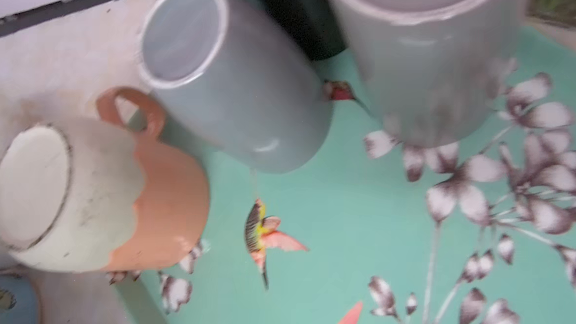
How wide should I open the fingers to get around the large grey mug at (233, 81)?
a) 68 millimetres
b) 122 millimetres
a) 68 millimetres

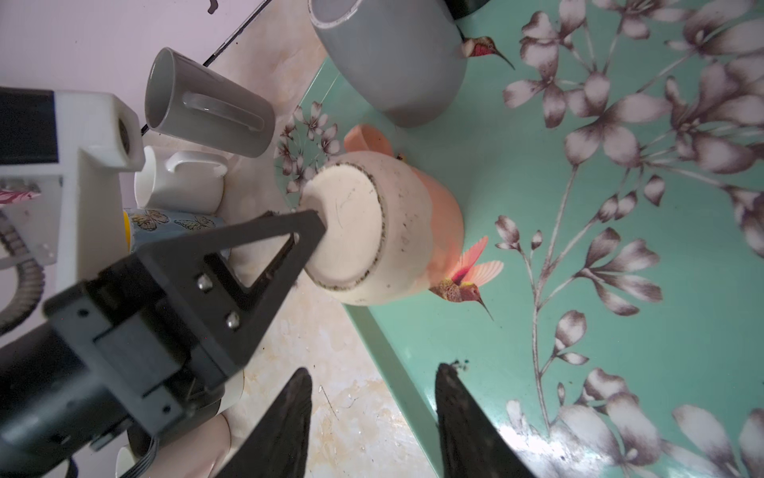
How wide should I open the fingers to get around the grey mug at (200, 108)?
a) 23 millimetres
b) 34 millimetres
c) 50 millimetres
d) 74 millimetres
d) 74 millimetres

